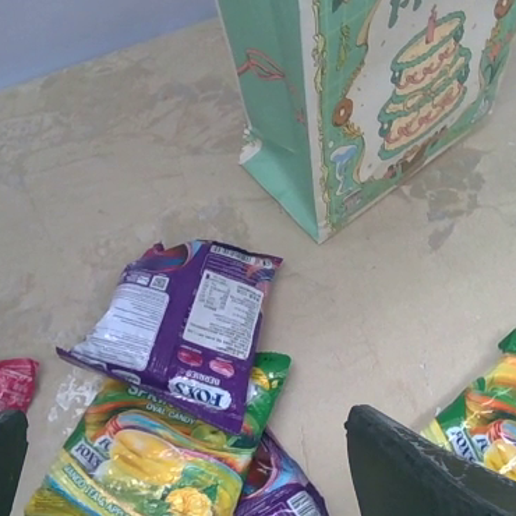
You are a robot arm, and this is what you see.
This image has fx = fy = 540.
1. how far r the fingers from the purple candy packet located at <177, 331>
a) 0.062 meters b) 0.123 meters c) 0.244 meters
c) 0.244 meters
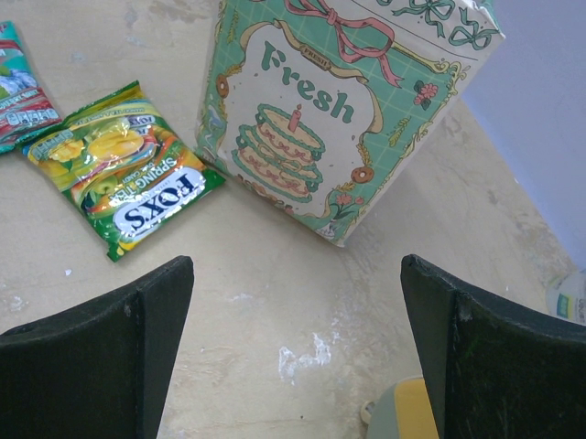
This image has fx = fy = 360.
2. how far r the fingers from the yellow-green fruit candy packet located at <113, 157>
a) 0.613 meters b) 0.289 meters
b) 0.289 meters
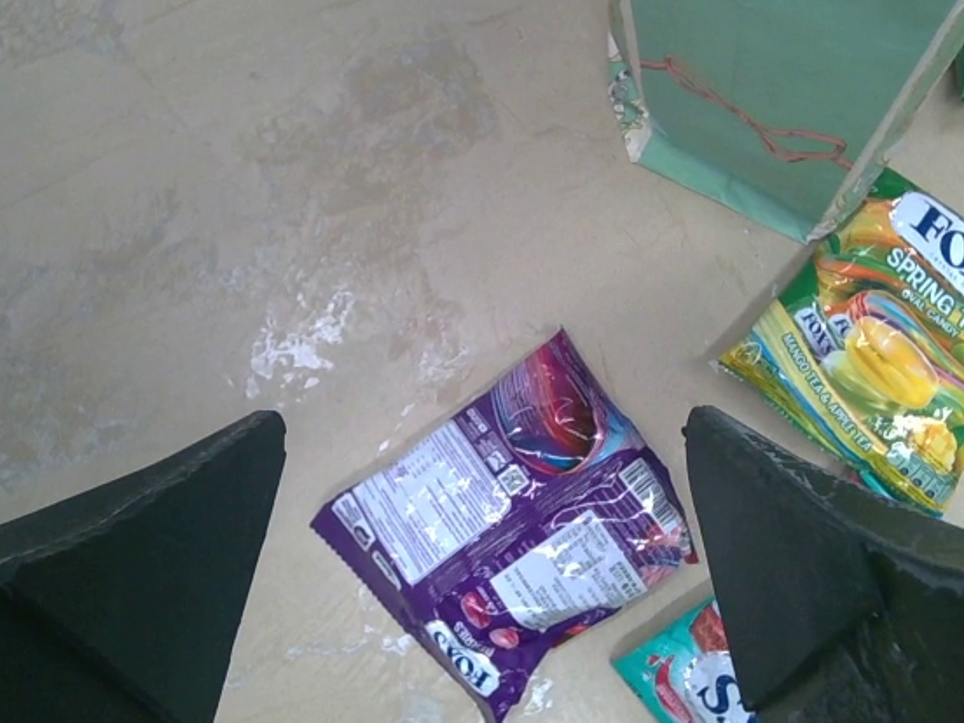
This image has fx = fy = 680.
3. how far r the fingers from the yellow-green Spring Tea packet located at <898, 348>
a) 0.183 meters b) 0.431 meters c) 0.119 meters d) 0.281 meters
d) 0.281 meters
